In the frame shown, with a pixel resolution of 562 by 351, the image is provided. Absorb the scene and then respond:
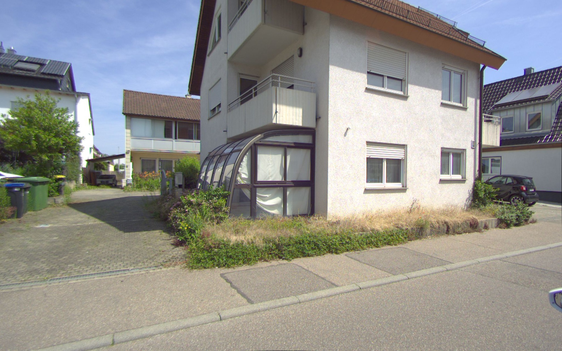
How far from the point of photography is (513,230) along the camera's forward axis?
841cm

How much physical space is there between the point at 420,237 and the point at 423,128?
3.77 metres

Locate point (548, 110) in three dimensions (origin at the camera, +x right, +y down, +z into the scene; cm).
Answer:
(1773, -429, 1922)

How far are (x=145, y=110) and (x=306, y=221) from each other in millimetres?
20311

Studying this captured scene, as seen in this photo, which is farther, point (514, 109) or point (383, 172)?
point (514, 109)

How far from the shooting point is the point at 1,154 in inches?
670

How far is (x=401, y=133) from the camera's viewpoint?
8.74 meters

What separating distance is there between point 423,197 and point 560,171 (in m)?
15.8

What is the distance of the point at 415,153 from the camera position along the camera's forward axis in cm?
906

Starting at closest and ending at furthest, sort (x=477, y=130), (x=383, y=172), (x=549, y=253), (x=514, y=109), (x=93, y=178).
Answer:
(x=549, y=253)
(x=383, y=172)
(x=477, y=130)
(x=514, y=109)
(x=93, y=178)

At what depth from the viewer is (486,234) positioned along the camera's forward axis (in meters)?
7.69

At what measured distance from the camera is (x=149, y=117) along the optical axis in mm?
23163

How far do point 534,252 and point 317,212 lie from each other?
4.66 meters

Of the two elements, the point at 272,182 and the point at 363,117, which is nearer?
the point at 272,182

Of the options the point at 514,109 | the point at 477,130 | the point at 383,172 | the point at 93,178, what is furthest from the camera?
the point at 93,178

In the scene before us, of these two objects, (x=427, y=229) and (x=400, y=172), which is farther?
(x=400, y=172)

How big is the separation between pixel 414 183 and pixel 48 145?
13.3m

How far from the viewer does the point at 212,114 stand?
12.0 metres

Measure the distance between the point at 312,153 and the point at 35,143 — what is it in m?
9.98

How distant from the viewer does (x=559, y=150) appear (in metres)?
18.2

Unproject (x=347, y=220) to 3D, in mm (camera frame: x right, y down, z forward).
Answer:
(1491, 940, 6629)

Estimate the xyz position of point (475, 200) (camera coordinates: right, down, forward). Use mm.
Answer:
(6934, 783, 10407)

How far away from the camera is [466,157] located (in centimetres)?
1041
